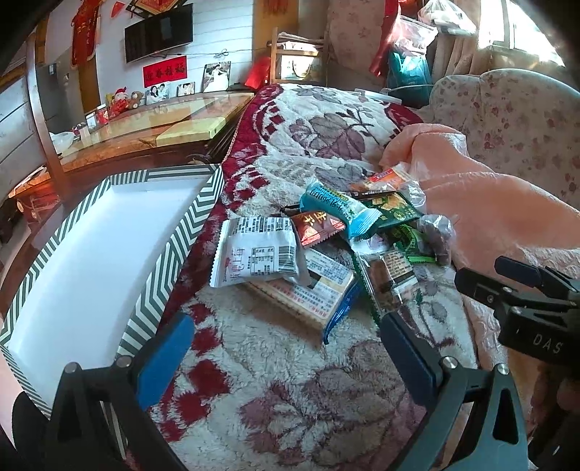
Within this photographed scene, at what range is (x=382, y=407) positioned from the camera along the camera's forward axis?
123mm

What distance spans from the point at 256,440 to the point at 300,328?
3.72 inches

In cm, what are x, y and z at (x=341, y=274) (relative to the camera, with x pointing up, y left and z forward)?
(-2.0, -4.4, 17.6)

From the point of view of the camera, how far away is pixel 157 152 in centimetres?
50.4

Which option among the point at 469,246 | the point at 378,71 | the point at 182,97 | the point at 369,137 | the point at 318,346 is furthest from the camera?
the point at 182,97

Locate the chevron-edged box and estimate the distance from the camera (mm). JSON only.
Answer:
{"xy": [174, 250], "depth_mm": 170}

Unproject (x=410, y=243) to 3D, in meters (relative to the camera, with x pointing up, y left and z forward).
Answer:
(0.007, -0.130, 0.207)

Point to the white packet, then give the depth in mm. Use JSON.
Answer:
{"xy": [257, 254], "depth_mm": 163}

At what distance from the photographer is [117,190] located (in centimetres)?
28.3

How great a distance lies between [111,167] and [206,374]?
721 mm

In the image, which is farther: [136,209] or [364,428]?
[136,209]

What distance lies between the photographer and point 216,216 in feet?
0.89

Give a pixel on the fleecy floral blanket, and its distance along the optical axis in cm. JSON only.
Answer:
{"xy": [290, 380], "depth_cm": 13.9}

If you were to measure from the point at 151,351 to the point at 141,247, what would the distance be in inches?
7.08

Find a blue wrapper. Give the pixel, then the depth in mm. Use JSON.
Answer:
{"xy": [339, 208], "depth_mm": 206}

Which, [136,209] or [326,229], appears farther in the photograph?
[136,209]

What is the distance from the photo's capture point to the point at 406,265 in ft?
0.61

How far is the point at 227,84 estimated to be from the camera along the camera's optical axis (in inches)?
57.21

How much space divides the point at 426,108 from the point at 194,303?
0.93 m

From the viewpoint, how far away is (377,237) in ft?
0.77

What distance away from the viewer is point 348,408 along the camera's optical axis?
0.12m
